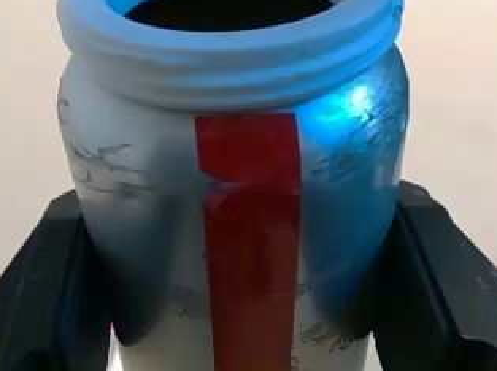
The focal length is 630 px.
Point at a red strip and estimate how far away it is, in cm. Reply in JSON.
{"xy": [250, 160], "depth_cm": 8.1}
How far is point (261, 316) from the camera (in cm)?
9.6
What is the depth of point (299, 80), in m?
0.077
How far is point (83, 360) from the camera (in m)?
0.090
